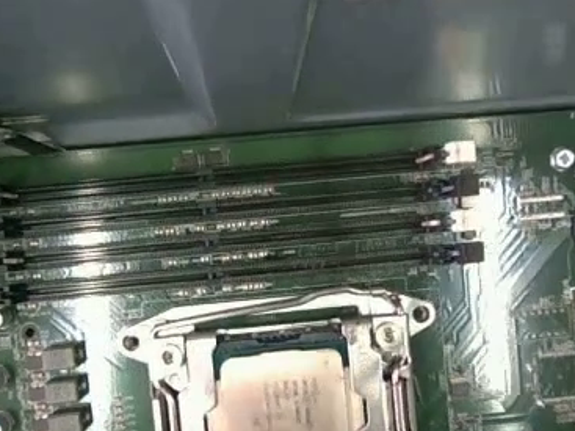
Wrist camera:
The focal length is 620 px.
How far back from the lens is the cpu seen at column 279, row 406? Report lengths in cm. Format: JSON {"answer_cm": 19.2}
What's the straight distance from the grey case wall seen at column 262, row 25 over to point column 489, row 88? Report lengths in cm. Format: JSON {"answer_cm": 9.1}
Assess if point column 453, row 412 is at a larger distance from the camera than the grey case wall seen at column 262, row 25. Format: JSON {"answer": true}
